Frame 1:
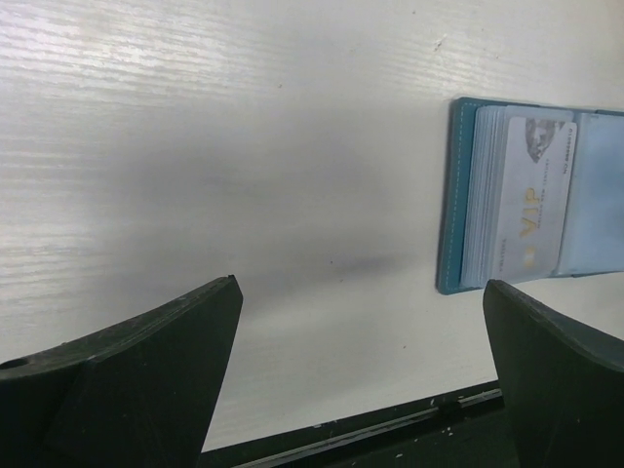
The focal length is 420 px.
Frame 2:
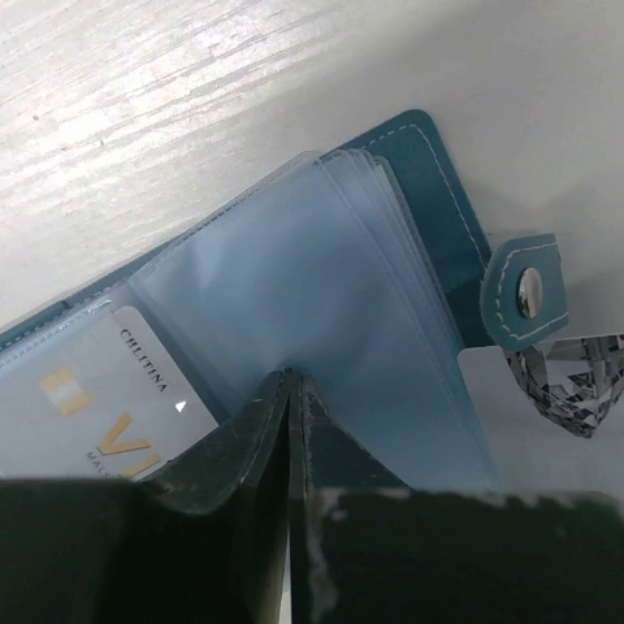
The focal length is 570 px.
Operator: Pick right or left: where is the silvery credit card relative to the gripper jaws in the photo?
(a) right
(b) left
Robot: b
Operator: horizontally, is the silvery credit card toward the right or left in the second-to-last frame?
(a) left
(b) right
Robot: b
